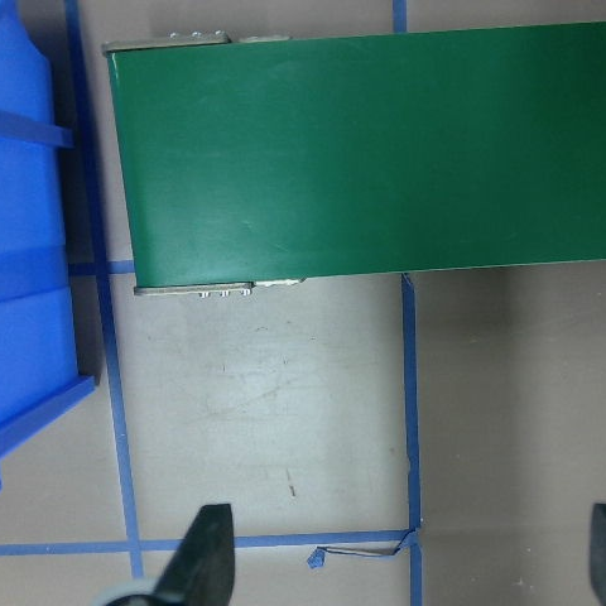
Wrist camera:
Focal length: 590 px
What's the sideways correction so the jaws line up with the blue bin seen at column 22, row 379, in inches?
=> 9.7 in to the left
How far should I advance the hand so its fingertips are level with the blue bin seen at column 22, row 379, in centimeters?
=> Approx. 22.7 cm
